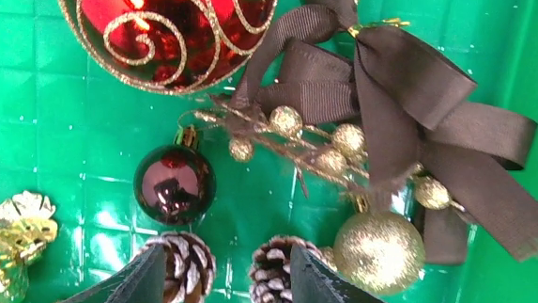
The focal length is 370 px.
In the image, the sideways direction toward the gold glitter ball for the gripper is right.
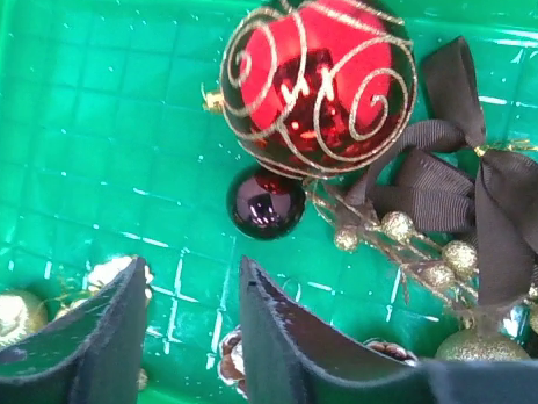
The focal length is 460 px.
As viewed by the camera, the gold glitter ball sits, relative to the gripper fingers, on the left.
